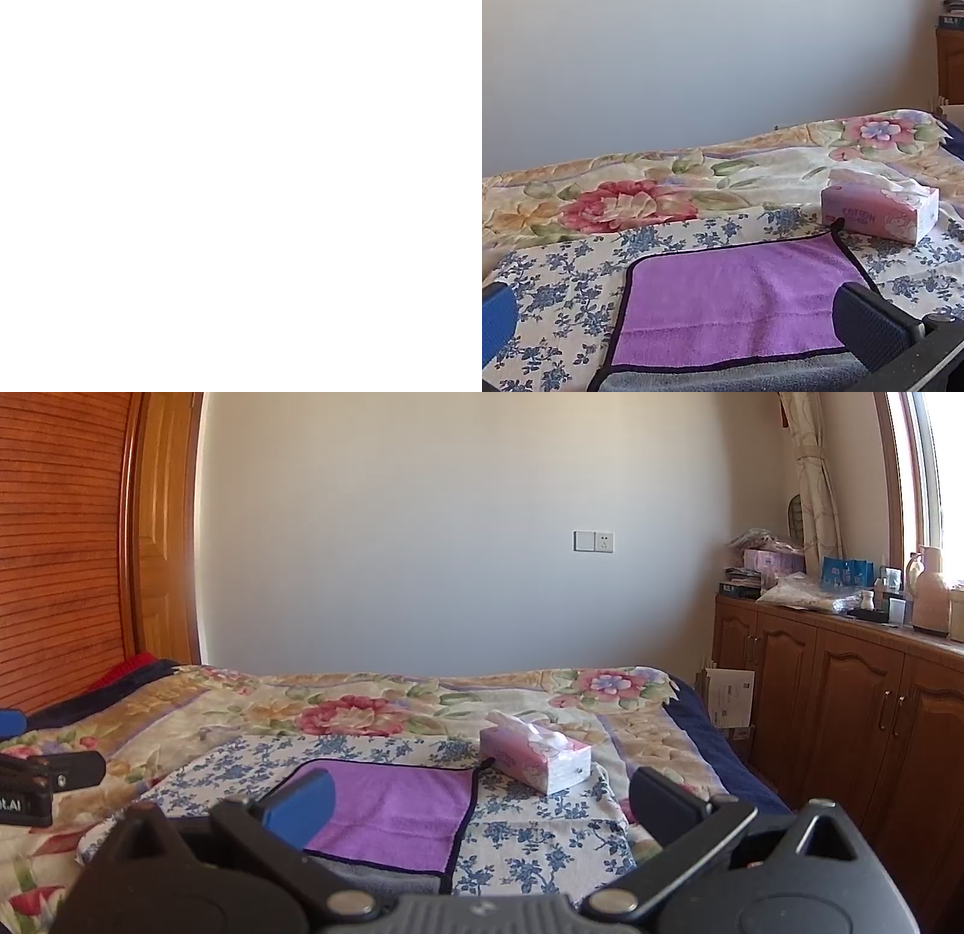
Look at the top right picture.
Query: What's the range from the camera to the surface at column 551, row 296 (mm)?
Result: 601 millimeters.
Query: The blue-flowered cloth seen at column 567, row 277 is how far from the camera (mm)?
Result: 646 millimeters.
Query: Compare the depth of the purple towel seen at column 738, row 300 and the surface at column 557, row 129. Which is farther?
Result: The surface at column 557, row 129.
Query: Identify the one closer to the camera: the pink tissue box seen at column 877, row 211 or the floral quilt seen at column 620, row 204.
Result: The pink tissue box.
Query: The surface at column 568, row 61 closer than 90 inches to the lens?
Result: Yes.
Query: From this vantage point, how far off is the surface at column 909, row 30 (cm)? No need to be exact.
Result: 192 centimeters.
